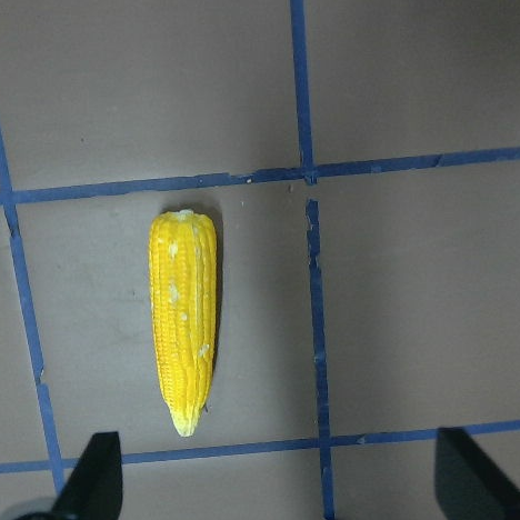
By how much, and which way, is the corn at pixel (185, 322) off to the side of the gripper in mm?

50 mm left

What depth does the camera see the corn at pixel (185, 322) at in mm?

393 mm

